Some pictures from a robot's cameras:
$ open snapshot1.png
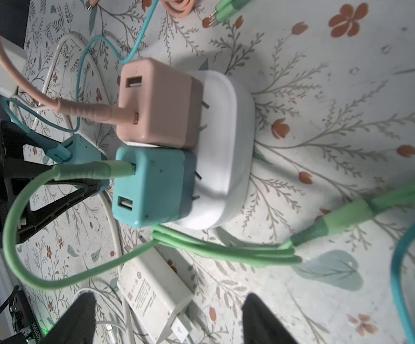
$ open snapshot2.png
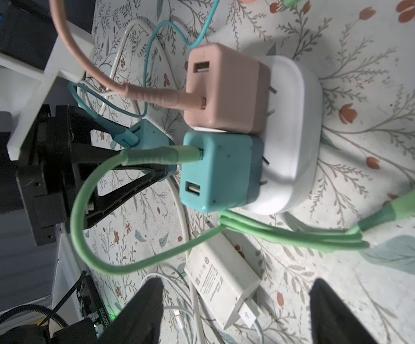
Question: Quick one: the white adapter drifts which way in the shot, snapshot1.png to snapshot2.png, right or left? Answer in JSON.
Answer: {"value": "right"}

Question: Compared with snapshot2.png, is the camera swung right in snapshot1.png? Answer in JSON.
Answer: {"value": "yes"}

